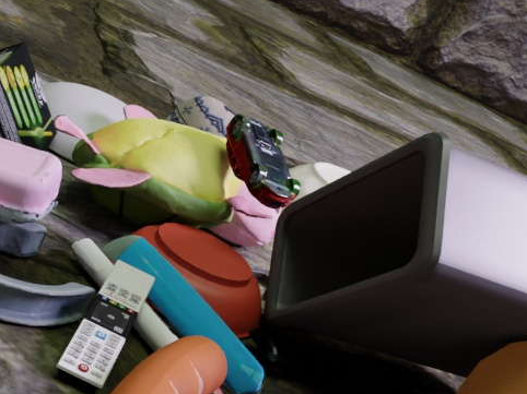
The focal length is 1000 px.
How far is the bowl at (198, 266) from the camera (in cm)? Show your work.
Edge pixels: (149, 225), (255, 330)
True span across the line of sight ≈ 10.9 cm
Apparent span = √((255 − 149)² + (330 − 225)²) = 149 px
Distance = focal length × true span ÷ apparent span = 1000 × 10.9 ÷ 149 = 73.2 cm
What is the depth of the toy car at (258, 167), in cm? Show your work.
Edge pixels: (243, 115), (276, 209)
True span across the line of sight ≈ 7.7 cm
Apparent span = √((276 − 243)² + (209 − 115)²) = 100 px
Distance = focal length × true span ÷ apparent span = 1000 × 7.7 ÷ 100 = 77.0 cm
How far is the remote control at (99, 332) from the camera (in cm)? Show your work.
Edge pixels: (134, 266), (77, 379)
True span across the line of sight ≈ 7.6 cm
Apparent span = √((134 − 77)² + (379 − 266)²) = 127 px
Distance = focal length × true span ÷ apparent span = 1000 × 7.6 ÷ 127 = 59.8 cm
